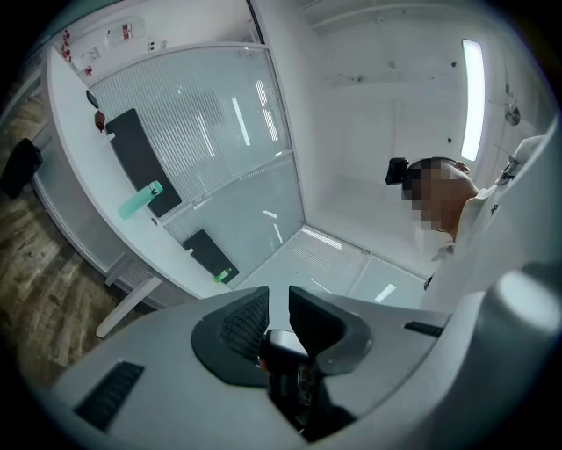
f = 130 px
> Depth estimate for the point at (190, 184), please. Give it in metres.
0.941 metres
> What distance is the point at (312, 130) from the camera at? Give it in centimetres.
163.0 centimetres
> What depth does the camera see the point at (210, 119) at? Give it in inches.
33.2 inches
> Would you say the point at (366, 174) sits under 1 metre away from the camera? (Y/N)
N
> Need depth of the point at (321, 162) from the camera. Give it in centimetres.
203.4 centimetres
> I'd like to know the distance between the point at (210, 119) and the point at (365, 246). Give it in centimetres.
229.5 centimetres
